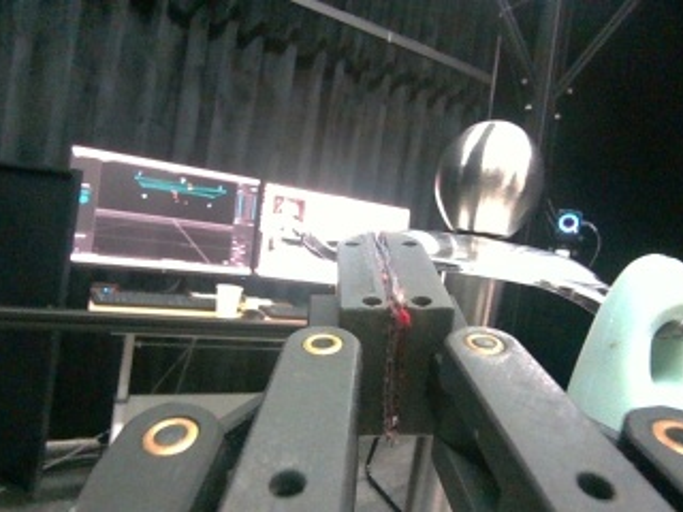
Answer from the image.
### Less than 1 m from the camera: is that where the point at <167, 99> is? (yes/no)
No.

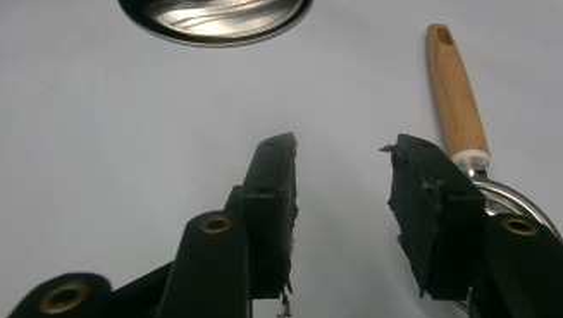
### Less than 0.13 m from the camera: is that where the point at <226, 186> is? (yes/no)
No.

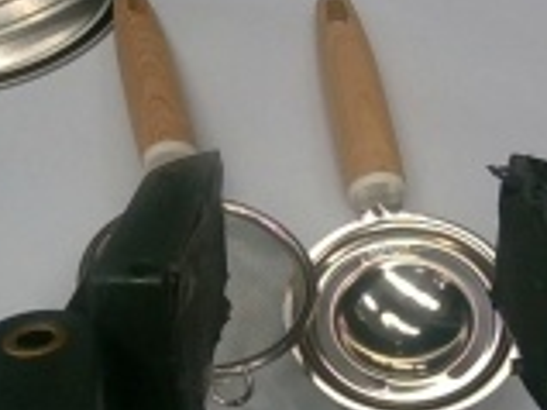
### Less than 0.05 m from the camera: is that where the point at <545, 205> is? (yes/no)
No.

